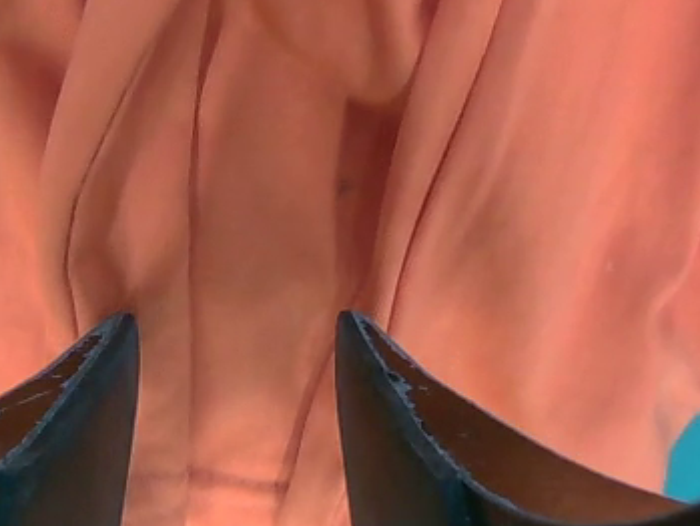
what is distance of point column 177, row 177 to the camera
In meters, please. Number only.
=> 0.137
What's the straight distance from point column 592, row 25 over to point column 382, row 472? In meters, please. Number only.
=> 0.087
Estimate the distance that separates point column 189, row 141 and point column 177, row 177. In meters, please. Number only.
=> 0.007
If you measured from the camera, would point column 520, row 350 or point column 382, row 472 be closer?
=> point column 382, row 472
